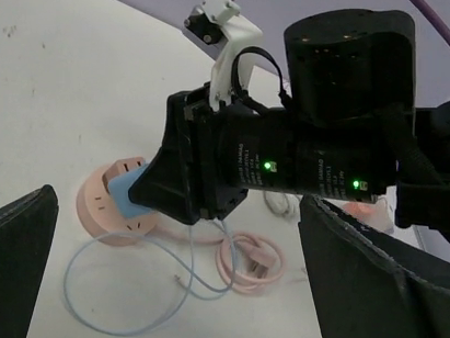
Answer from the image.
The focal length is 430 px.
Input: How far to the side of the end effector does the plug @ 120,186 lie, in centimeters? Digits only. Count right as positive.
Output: -6.4
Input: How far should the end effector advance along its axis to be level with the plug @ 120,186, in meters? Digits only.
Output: 0.143
